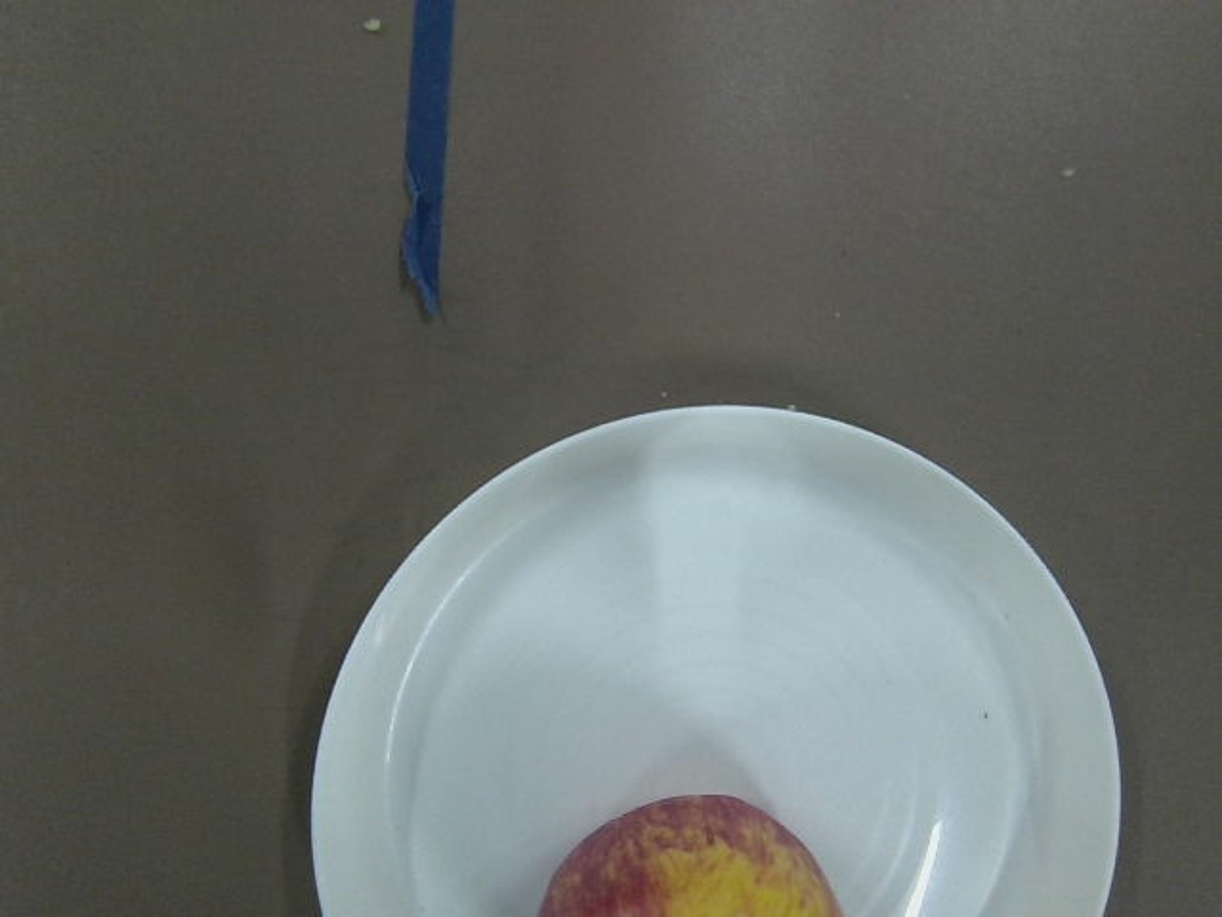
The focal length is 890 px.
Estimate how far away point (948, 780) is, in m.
0.208
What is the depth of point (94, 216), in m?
0.200
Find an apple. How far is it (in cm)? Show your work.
Pixel: (692, 864)
Edges: (568, 856), (812, 856)
Apparent size = 812 - 568 = 244 px
Real size ≈ 5.3 cm
Distance from the camera = focal length * real size / apparent size = 890 * 5.3 / 244 = 19.3 cm
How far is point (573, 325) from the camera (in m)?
0.205
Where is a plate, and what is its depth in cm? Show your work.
Pixel: (762, 575)
Edges: (344, 661), (1096, 661)
Apparent size = 1096 - 344 = 752 px
Real size ≈ 16.9 cm
Distance from the camera = focal length * real size / apparent size = 890 * 16.9 / 752 = 20.0 cm
